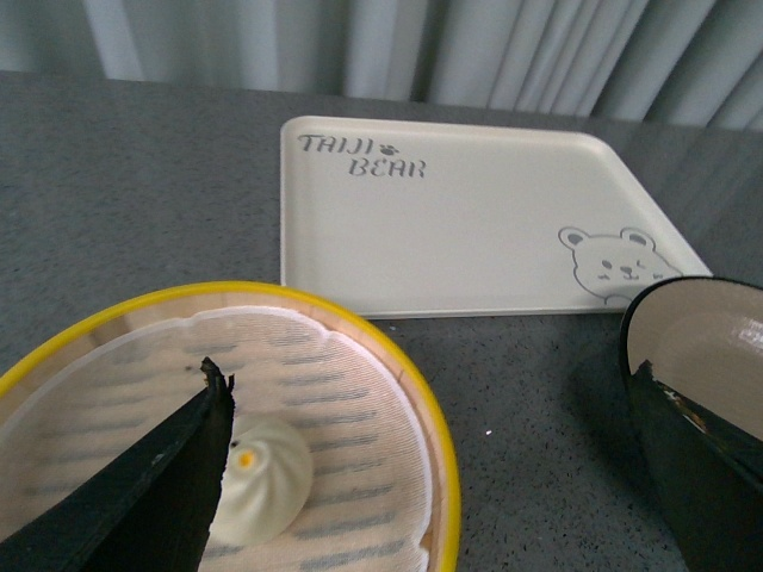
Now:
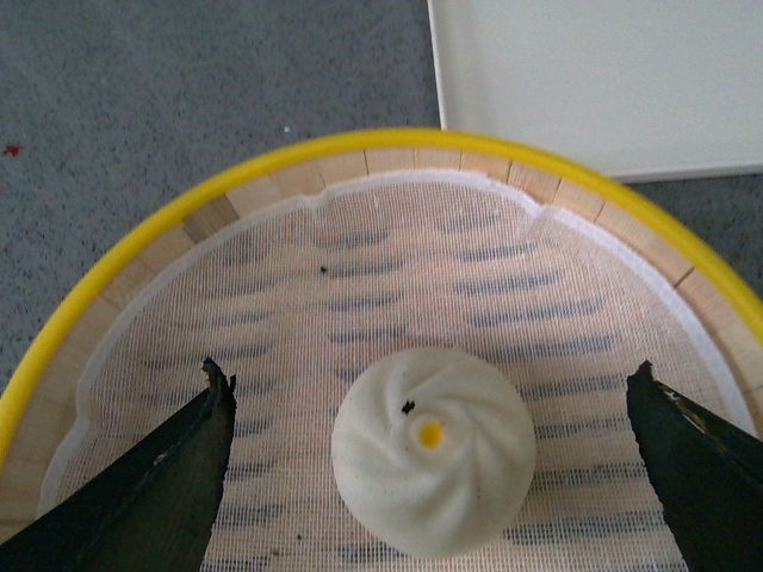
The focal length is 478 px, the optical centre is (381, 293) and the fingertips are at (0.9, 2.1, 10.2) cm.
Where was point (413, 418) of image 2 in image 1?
[236, 450]
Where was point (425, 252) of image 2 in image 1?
[259, 358]
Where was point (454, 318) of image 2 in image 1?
[274, 401]
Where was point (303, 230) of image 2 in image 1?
[176, 341]
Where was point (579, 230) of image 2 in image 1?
[352, 347]
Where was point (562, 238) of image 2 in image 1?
[343, 352]
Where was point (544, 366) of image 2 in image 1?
[328, 430]
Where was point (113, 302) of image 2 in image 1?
[28, 386]
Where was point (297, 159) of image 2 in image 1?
[178, 297]
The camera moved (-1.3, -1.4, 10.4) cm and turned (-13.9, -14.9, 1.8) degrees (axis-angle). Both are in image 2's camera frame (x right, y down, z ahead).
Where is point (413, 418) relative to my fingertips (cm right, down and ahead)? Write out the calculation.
Same point in image 1: (236, 450)
Lens distortion: small
Corrected for the turn = (236, 450) rotated by (13.9, 14.9, -1.8) degrees = (371, 327)
Disparity in y = 327 - 418 = -91 px
Pixels from centre = 327 - 293 = 34 px
Depth = (focal length · move down - pixels from centre · move ahead) / disparity = (478 · (-1.4) - 34 · 10.4) / (-91) = (-669.2 - 353.6) / (-91) = -1022.8 / (-91) = 11.2 cm
Right of the camera = (x - centre x) · depth / focal length = (413 - 381) · 11.2 / 478 = 0.7 cm
Down from the camera = (y - centre y) · depth / focal length = (418 - 293) · 11.2 / 478 = 2.9 cm
Offset = (right, down, depth) - fingertips = (0.7, 2.9, 11.2) - (0.9, 2.1, 10.2) = (-0.2, 0.8, 1.0) cm
Between the fingers? maybe
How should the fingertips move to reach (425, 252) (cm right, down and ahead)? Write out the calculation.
Same point in image 1: (259, 358)
Lens distortion: small
Corrected for the turn = (259, 358) rotated by (13.9, 14.9, -1.8) degrees = (387, 242)
Disparity in x = 387 - 425 = -38 px
Pixels from centre = 387 - 381 = 6 px
Depth = (focal length · move right - pixels from centre · move ahead) / disparity = (478 · (-1.3) - 6 · 10.4) / (-38) = (-621.4 - 62.4) / (-38) = -683.8 / (-38) = 18.0 cm
Right of the camera = (x - centre x) · depth / focal length = (425 - 381) · 18.0 / 478 = 1.7 cm
Down from the camera = (y - centre y) · depth / focal length = (252 - 293) · 18.0 / 478 = -1.5 cm
Offset = (right, down, depth) - fingertips = (1.7, -1.5, 18.0) - (0.9, 2.1, 10.2) = (0.8, -3.6, 7.8) cm
Between the fingers? no
